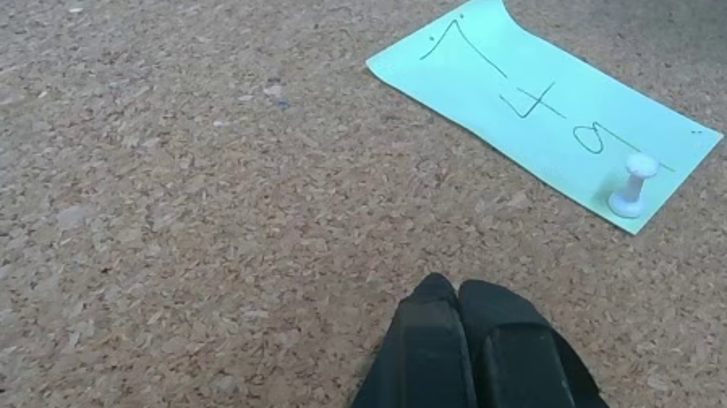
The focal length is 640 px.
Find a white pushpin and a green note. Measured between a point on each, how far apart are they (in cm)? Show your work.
White pushpin: at (641, 167), depth ≈ 12.4 cm
Green note: at (562, 119), depth ≈ 15.2 cm
Difference across the image ≈ 1.7 cm
Depth difference = 15.2 - 12.4 = 2.8 cm
Straight-line distance = sqrt(difference across the image^2 + depth difference^2) = sqrt(1.7^2 + 2.8^2) = 3.3 cm
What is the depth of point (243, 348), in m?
0.10
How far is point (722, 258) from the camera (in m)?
0.13
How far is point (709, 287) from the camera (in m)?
0.12
